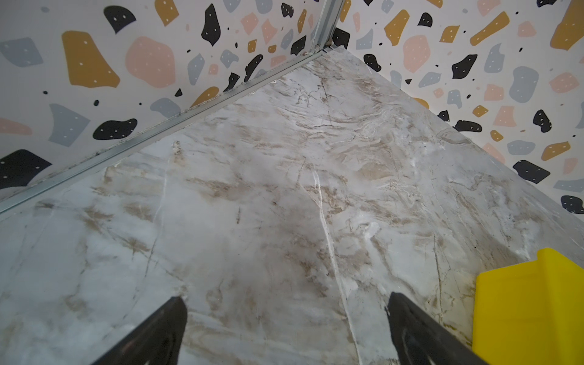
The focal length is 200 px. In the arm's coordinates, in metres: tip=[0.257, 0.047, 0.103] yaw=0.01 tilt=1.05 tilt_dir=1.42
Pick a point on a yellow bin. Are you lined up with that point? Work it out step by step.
Yellow bin: pixel (528, 326)
Going straight down, the gripper lands at: (255, 317)
Offset right in the image ≈ 0.232 m
Offset up in the image ≈ -0.008 m
Image right, in the arm's axes = (cos(yaw), sin(yaw)) = (cos(0.01), sin(0.01)) = (1.000, 0.010)
Image up, in the arm's axes = (-sin(yaw), cos(yaw)) = (-0.010, 1.000)
Move = offset right × image right + offset up × image up = 0.232 × (1.000, 0.010) + (-0.008) × (-0.010, 1.000) = (0.232, -0.006) m
Goal = tip + move = (0.257, 0.047) + (0.232, -0.006) = (0.489, 0.041) m
Distance to move = √(0.232² + (-0.006)²) = 0.232 m
Lined up (within 0.02 m)? 0.232 ≥ 0.02, so no
